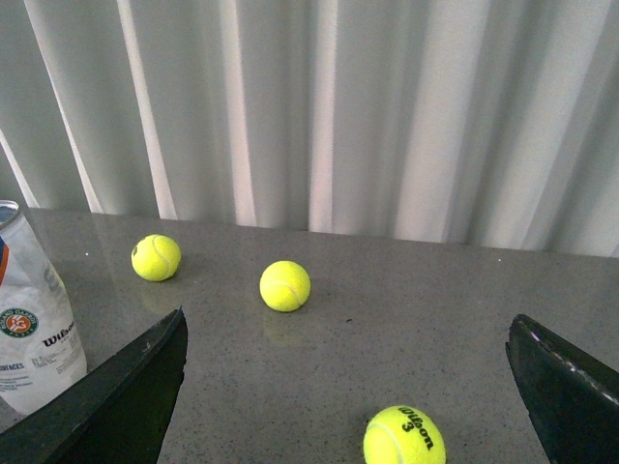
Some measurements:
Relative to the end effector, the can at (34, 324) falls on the left.
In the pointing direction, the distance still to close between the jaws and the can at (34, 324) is 6.4 in.
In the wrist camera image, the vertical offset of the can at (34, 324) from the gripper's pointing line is 6.1 in down.
